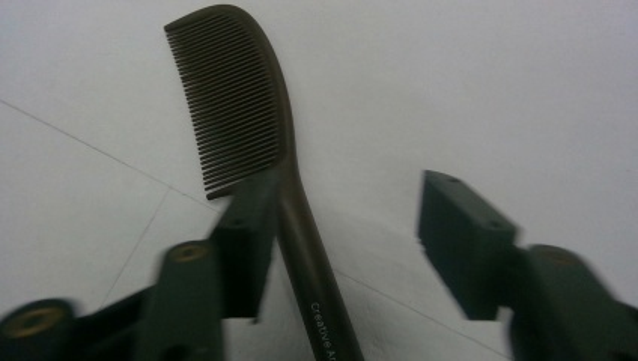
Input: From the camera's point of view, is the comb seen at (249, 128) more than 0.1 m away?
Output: Yes
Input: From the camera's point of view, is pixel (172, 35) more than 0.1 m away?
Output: Yes
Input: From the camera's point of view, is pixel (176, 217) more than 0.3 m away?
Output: No
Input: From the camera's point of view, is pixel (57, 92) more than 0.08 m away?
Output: Yes
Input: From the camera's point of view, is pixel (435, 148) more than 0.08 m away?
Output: Yes
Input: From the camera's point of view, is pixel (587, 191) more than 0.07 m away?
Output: Yes
